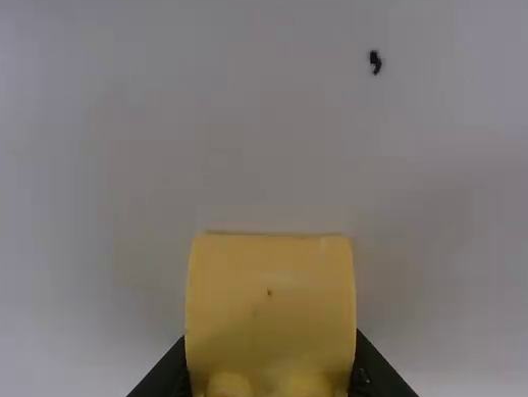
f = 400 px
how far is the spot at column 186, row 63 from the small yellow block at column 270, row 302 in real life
1.8 in

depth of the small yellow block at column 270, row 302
2.9 in

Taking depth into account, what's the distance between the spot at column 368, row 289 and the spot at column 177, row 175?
2.0 in

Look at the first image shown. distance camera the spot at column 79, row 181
3.1 in

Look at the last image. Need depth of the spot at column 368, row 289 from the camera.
3.6 in

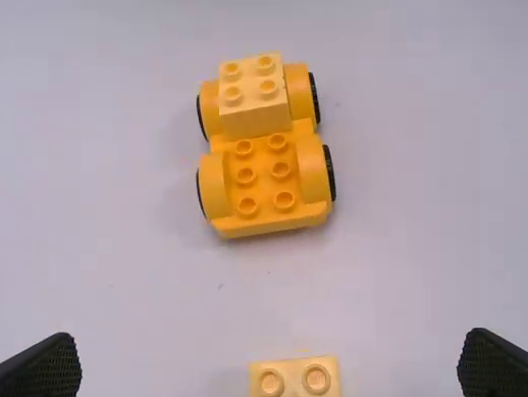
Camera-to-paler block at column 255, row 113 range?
7.0 in

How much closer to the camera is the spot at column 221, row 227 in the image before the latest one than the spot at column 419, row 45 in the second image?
5.9 in

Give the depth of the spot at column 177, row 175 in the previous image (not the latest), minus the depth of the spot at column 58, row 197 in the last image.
-5.6 in

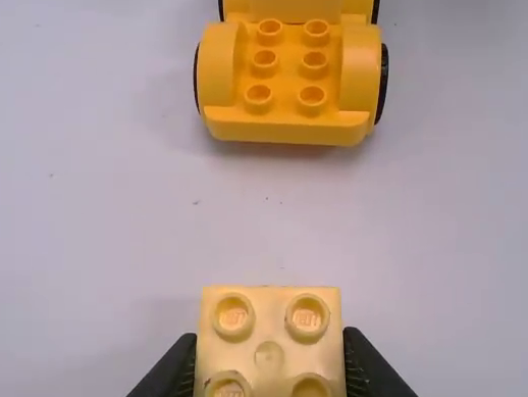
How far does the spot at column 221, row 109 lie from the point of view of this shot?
4.9 in

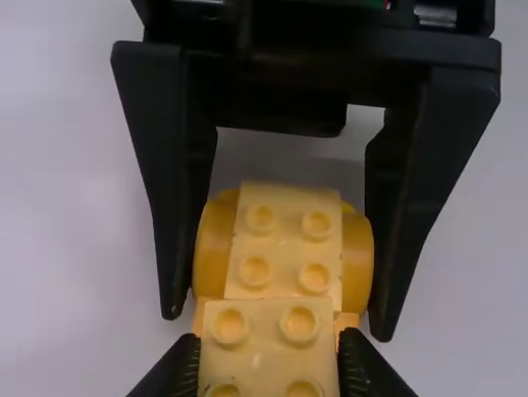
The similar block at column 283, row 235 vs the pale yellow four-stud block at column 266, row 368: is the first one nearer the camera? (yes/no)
no

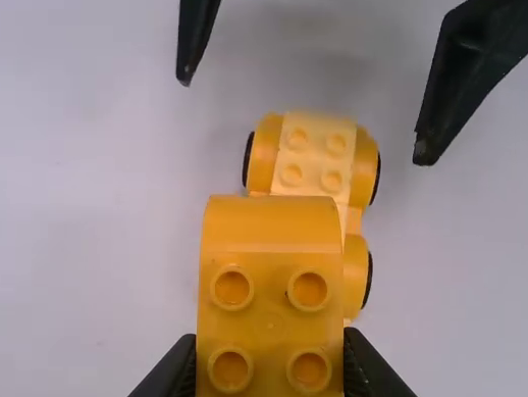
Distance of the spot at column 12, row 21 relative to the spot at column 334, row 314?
9.9 in

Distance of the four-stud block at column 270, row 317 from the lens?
3.2 in

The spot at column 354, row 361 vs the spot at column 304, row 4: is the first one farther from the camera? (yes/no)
no

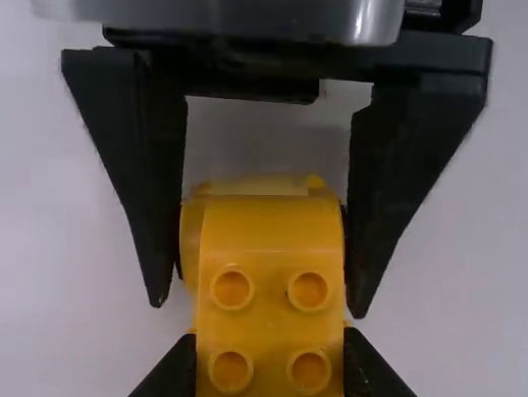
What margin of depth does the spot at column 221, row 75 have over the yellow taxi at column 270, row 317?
2.1 in

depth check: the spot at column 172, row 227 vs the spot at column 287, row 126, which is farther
the spot at column 287, row 126

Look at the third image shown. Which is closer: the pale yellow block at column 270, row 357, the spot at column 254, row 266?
the pale yellow block at column 270, row 357

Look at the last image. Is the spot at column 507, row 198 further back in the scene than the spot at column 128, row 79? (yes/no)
yes

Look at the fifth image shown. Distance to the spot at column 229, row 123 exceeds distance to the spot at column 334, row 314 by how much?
5.0 in

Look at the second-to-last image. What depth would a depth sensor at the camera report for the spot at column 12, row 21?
9.0 in

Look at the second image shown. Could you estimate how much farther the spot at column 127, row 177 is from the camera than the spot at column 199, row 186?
1.8 in

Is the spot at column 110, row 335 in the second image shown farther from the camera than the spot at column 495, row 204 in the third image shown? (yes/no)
yes

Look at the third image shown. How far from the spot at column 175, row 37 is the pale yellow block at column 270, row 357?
5.7 in

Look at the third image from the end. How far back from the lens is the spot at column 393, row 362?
5.3 in

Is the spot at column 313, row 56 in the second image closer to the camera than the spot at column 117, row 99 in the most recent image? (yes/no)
no

